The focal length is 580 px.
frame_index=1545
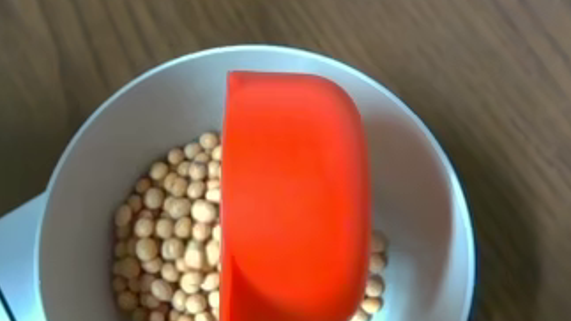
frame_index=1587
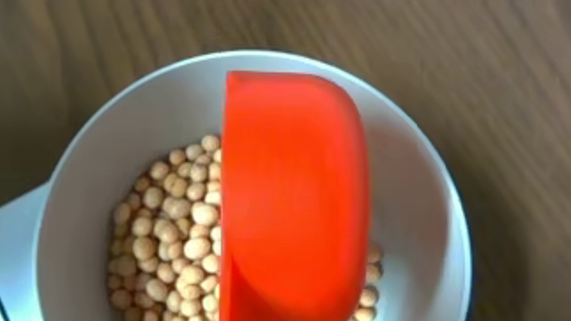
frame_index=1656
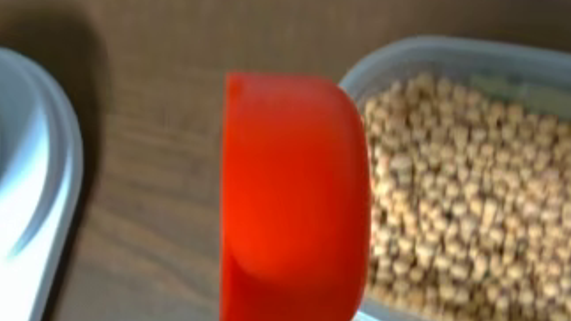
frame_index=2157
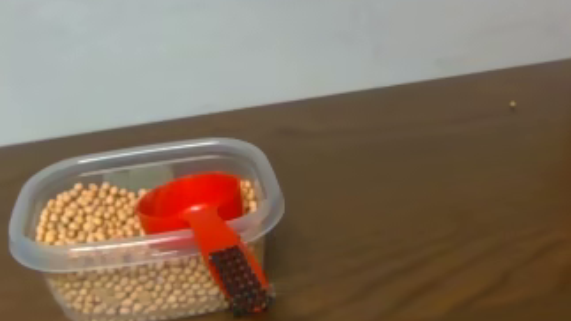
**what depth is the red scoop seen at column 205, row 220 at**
about 0.29 meters

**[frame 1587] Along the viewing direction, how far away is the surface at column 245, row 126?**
about 0.10 meters

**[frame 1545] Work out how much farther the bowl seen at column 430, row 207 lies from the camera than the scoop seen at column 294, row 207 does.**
about 0.07 meters

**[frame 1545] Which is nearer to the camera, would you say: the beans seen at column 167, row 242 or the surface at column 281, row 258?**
the surface at column 281, row 258

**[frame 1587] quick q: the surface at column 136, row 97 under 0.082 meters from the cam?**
no

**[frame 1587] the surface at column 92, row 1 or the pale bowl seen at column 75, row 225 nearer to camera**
the pale bowl seen at column 75, row 225

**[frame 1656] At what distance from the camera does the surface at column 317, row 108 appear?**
about 0.11 meters

